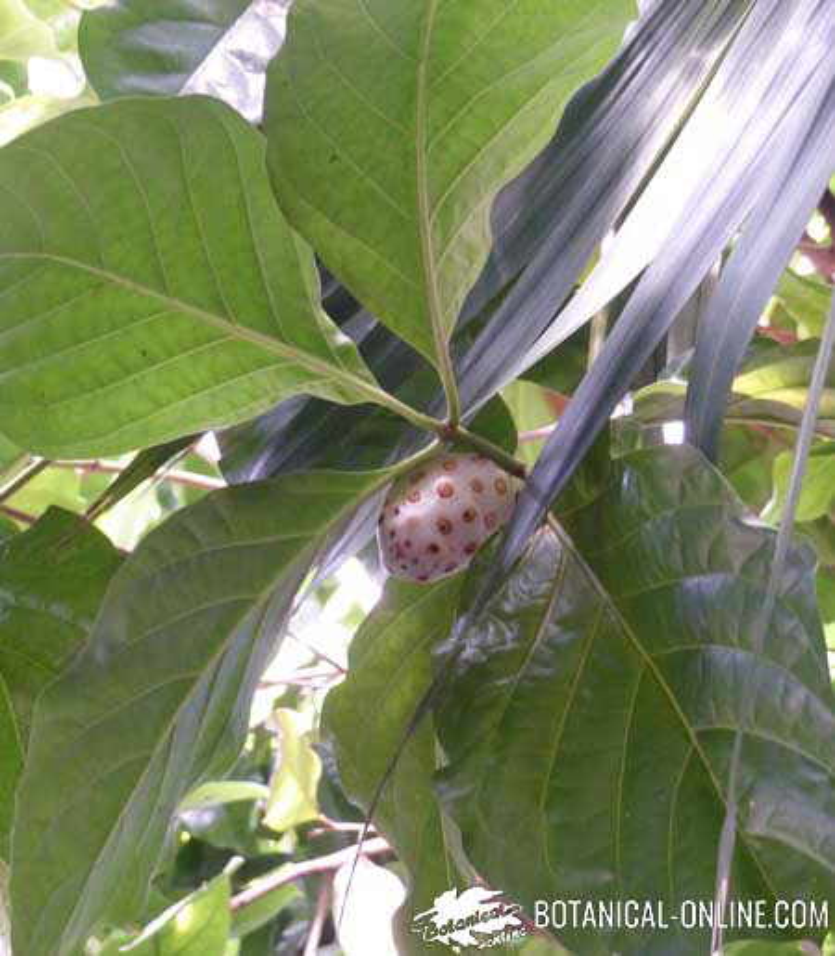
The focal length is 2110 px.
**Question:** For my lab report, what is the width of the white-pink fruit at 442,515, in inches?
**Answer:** 1.6 inches.

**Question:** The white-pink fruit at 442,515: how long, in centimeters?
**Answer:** 5.9 centimeters.

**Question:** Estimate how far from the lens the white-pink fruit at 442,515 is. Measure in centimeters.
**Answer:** 81.8 centimeters.

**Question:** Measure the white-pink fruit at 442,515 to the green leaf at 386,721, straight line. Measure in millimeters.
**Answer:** 141 millimeters.

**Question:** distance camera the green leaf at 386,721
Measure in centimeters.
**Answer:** 92.3 centimeters.

